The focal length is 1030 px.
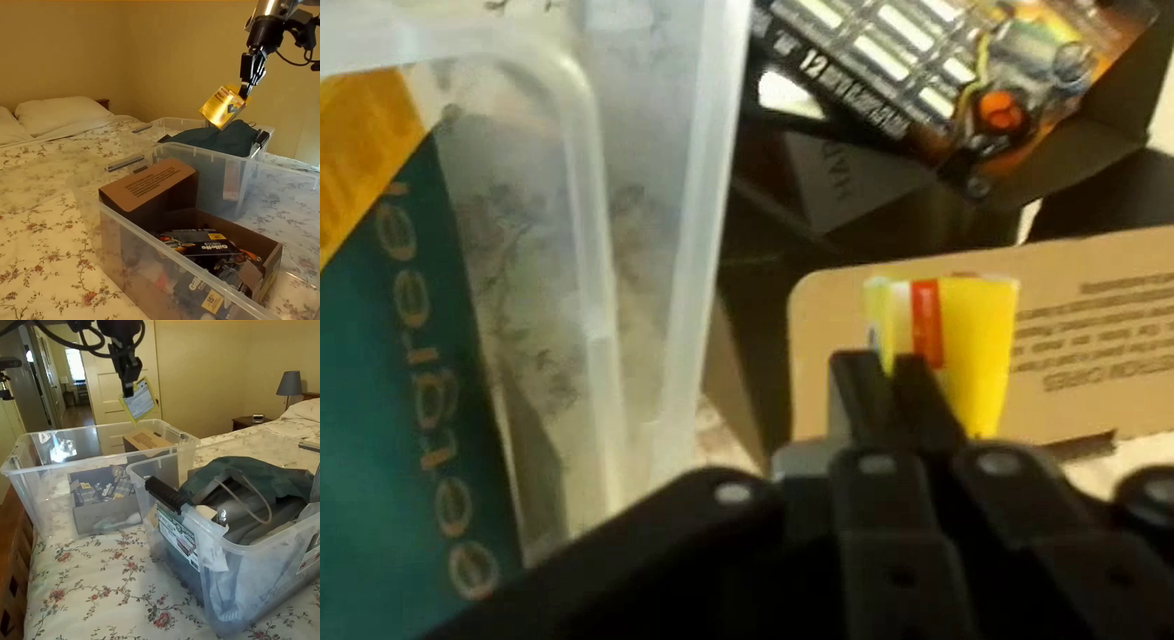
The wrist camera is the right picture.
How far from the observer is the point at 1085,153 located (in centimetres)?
58.5

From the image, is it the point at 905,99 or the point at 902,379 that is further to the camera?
the point at 905,99

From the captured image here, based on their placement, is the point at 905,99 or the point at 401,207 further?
the point at 905,99

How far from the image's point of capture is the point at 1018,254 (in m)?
0.438

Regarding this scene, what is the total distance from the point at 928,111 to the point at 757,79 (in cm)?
9.3

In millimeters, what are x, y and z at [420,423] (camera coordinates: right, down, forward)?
(-147, 46, 458)

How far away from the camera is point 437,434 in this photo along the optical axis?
46.8cm

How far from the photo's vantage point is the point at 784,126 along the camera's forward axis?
1.816 ft

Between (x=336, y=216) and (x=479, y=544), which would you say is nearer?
(x=336, y=216)

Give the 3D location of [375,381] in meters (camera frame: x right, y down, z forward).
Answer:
(-0.157, 0.026, 0.428)

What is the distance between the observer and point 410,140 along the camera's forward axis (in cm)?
41.5

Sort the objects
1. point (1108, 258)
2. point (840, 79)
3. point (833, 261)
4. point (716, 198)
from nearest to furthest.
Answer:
point (716, 198)
point (1108, 258)
point (840, 79)
point (833, 261)

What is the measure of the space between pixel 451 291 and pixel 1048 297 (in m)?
0.277

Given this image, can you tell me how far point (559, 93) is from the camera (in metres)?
0.298

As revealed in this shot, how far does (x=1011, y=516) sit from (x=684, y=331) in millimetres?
228

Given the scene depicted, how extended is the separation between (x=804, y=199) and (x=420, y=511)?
0.926 feet

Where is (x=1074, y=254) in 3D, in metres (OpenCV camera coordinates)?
(0.139, -0.028, 0.446)

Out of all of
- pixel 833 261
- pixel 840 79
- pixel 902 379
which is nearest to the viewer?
pixel 902 379

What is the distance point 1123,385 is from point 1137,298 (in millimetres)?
40

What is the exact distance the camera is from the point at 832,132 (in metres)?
0.557

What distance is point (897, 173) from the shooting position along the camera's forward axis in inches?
23.78

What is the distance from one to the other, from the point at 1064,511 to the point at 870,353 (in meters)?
0.053

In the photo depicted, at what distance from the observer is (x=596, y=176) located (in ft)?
1.037
